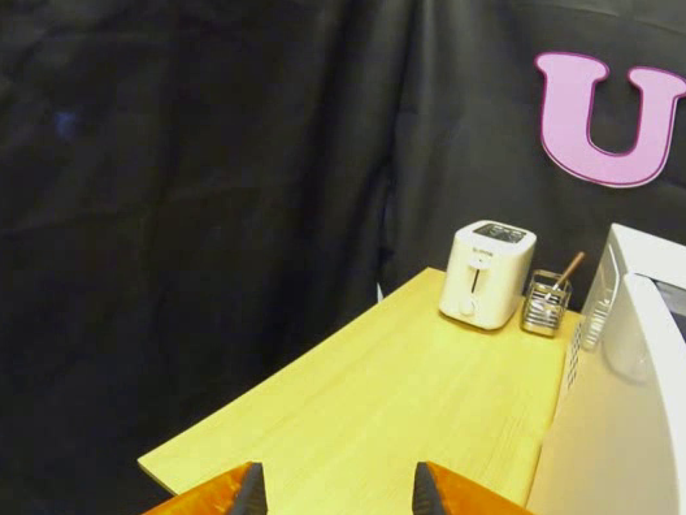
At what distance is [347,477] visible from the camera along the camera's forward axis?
33.9 cm

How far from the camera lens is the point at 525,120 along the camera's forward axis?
795 mm

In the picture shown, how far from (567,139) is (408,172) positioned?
37.8cm

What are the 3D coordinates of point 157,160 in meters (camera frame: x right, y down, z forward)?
(-0.245, -0.150, 0.502)

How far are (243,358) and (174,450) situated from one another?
36.9 cm

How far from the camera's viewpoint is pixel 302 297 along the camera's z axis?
0.892m

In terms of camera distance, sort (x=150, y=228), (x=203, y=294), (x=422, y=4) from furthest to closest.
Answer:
(x=422, y=4) > (x=203, y=294) > (x=150, y=228)

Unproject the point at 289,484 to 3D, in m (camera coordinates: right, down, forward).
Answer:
(-0.050, 0.232, 0.322)

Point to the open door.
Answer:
[637,437]

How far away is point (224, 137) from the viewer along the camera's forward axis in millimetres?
578

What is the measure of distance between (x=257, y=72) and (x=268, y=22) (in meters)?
0.107

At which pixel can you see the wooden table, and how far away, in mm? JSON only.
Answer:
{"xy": [372, 423], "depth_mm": 420}

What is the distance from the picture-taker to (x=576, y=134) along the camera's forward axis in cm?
73.4

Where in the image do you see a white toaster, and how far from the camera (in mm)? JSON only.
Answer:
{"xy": [486, 272], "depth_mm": 642}

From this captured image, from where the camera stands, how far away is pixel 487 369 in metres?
0.543

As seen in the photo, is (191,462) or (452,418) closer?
(191,462)

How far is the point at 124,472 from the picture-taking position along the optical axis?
1.739ft

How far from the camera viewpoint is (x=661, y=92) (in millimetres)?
585

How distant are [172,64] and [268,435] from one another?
0.539m

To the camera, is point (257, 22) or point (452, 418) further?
point (257, 22)
